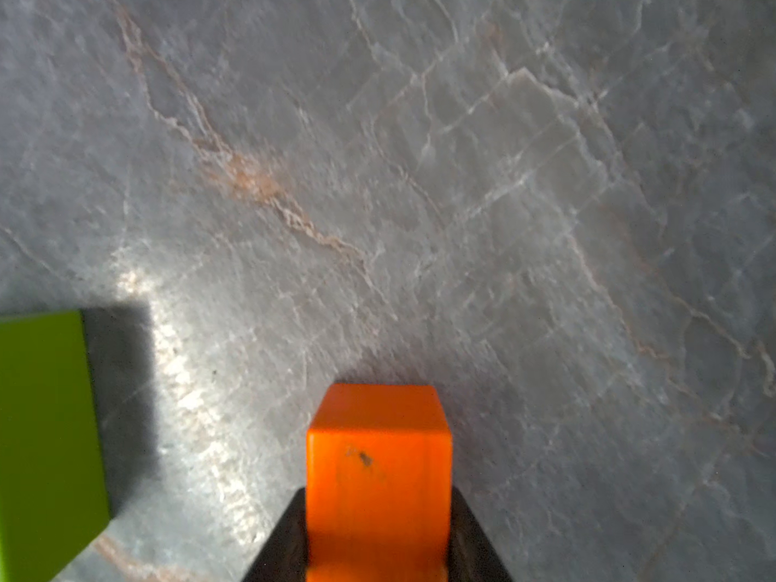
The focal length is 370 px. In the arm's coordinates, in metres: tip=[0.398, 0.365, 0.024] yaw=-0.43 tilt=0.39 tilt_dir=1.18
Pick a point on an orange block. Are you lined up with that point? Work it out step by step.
Orange block: at (375, 455)
Going straight down, the gripper lands at: (373, 514)
Error right in the picture ≈ 0.000 m
Error up in the picture ≈ 0.023 m
Picture right, in the arm's axes = (cos(yaw), sin(yaw)) = (cos(-0.43), sin(-0.43)) = (0.909, -0.417)
Picture up, in the arm's axes = (-sin(yaw), cos(yaw)) = (0.417, 0.909)
Move = error right * picture right + error up * picture up = 0.000 * (0.909, -0.417) + 0.023 * (0.417, 0.909) = (0.010, 0.021) m
Target = tip + move = (0.398, 0.365) + (0.010, 0.021) = (0.408, 0.386) m
Distance to move = sqrt(0.010^2 + 0.021^2) = 0.023 m
Lined up (within 0.02 m)? 0.023 >= 0.02, so no
